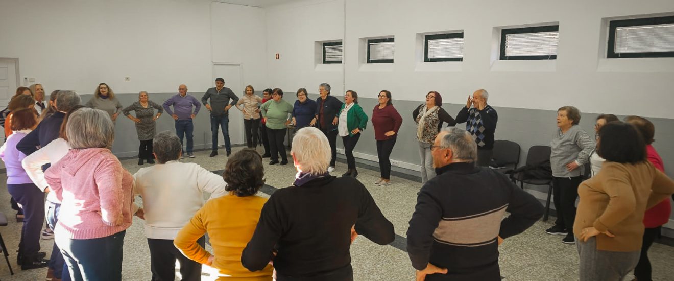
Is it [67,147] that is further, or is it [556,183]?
[556,183]

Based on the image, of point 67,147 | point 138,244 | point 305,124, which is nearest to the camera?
point 67,147

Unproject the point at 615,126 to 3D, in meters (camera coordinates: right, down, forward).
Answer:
(1.46, -0.07, 2.32)

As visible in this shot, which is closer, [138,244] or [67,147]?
[67,147]

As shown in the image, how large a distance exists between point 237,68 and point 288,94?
4.39ft

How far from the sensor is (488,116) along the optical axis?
543 cm

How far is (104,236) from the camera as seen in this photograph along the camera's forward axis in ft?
7.68

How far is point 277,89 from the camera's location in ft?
26.8

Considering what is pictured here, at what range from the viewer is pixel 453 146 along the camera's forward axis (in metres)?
1.96

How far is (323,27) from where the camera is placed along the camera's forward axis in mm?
8930

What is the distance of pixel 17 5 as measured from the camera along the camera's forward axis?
7.38 m

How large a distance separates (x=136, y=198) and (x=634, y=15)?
644cm

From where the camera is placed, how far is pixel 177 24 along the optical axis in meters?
9.17

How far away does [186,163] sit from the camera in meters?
2.47

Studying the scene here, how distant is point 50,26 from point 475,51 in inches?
283

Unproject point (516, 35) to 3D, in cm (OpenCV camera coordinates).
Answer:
(251, -147, 618)

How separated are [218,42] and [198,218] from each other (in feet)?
27.6

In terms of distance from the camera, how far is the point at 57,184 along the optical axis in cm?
250

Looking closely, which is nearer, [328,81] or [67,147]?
[67,147]

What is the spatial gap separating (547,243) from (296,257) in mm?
3470

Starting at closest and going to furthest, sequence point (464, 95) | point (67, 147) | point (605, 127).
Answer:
point (605, 127)
point (67, 147)
point (464, 95)

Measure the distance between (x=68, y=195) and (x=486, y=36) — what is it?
558 centimetres

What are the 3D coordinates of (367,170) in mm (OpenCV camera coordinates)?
(533, 533, 7762)
